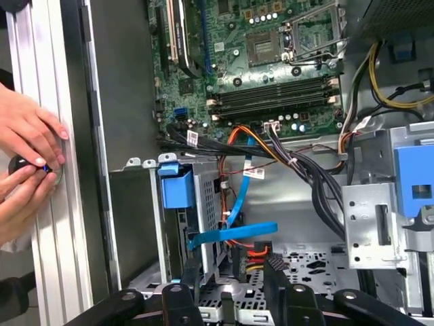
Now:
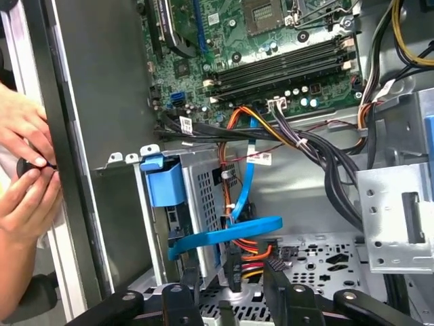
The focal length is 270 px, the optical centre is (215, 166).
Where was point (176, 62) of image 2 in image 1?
[181, 80]
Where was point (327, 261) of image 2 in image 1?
[307, 266]
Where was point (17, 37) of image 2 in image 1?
[21, 39]
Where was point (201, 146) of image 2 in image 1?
[202, 158]
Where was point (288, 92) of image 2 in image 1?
[281, 117]
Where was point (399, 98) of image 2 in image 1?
[376, 132]
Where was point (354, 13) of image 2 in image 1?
[339, 57]
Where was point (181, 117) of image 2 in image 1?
[188, 131]
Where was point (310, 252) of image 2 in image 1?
[292, 258]
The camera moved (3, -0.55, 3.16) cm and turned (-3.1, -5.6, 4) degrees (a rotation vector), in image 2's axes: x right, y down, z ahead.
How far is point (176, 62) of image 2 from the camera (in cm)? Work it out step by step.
In image 1: (181, 80)
Lens distortion: small
With the camera's turn undone = (181, 80) rotated by (3.1, 5.6, -4) degrees = (201, 66)
Disparity in x = 201 − 176 = 25 px
Pixels from centre = 201 − 215 = -14 px
Depth = (focal length × move right − pixels from centre × move ahead) ÷ disparity = (270 × 3 − (-14) × 3.16) ÷ 25 = (810 − (-44.24)) ÷ 25 = 854.24 ÷ 25 = 34.2 cm
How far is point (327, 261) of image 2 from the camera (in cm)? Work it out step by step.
In image 1: (307, 266)
Lens distortion: small
With the camera's turn undone = (307, 266) rotated by (3.1, 5.6, -4) degrees = (342, 246)
Disparity in x = 342 − 327 = 15 px
Pixels from centre = 342 − 215 = 127 px
Depth = (focal length × move right − pixels from centre × move ahead) ÷ disparity = (270 × 3 − 127 × 3.16) ÷ 15 = (810 − 401.32) ÷ 15 = 408.68 ÷ 15 = 27.2 cm
